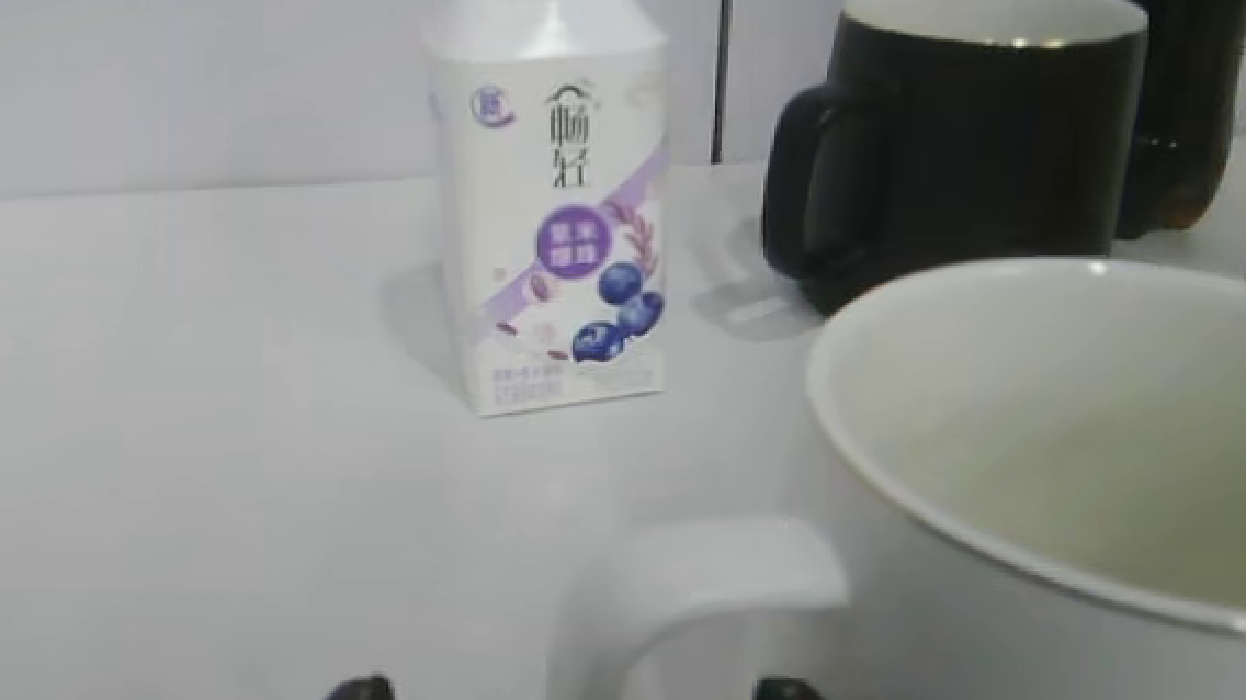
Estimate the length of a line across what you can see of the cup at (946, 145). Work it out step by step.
Actual size ≈ 10.0 cm
Edge pixels: (773, 145), (1130, 145)
Size in pixels = 1130 - 773 = 357 px
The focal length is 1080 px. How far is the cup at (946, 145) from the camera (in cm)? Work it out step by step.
Distance from the camera = focal length × actual size / size in pixels = 1080 × 10.0 / 357 = 30.3 cm
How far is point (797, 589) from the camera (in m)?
0.120
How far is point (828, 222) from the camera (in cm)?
31.1
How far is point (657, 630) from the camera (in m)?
0.121
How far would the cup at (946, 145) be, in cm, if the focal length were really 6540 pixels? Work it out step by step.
Distance from the camera = focal length × actual size / size in pixels = 6540 × 10.0 / 357 = 183.2 cm
